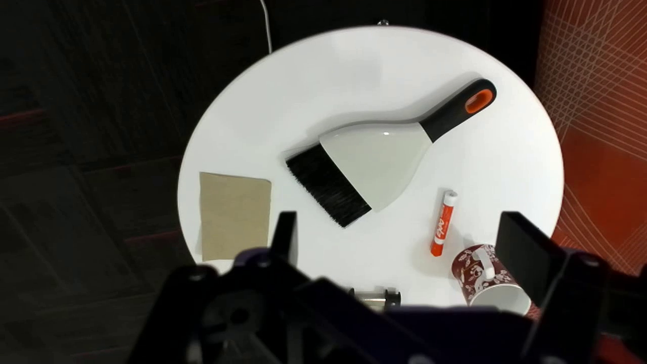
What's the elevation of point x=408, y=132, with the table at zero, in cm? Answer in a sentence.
It's 2.8 centimeters up.
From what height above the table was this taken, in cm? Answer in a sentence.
The camera is at 47.9 centimeters.
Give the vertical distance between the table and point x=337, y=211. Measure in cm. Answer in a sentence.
It's 1.9 centimeters up.
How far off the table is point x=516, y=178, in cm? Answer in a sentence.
Its height is 0.0 centimeters.
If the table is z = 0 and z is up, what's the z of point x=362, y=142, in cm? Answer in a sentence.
Its height is 2.7 centimeters.
